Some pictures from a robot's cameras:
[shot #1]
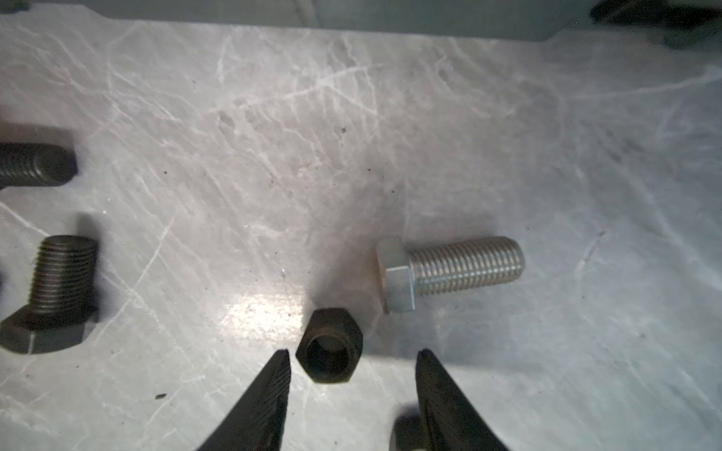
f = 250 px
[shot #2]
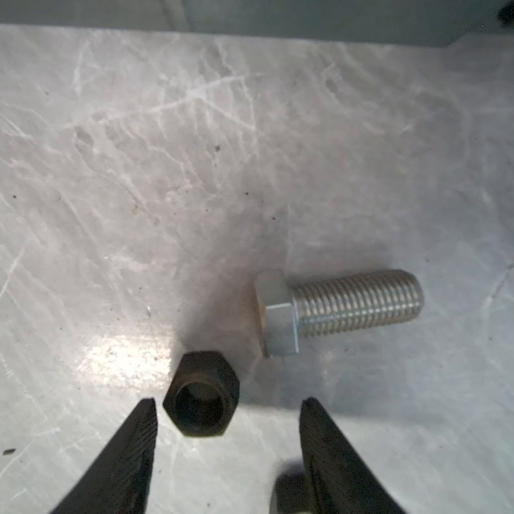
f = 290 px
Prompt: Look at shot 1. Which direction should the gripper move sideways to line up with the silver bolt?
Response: Right.

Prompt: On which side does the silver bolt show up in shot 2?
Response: Right.

